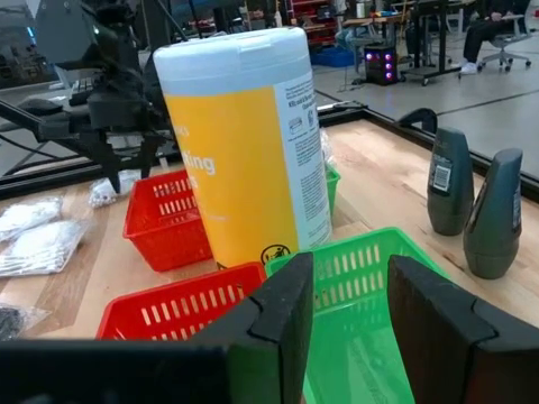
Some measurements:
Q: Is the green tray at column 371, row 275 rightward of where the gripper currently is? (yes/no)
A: yes
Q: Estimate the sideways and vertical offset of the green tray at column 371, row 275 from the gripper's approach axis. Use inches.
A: Move 1.4 inches to the right and 4.3 inches down.
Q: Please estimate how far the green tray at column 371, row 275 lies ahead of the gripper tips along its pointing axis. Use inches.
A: About 6.6 inches along the axis.
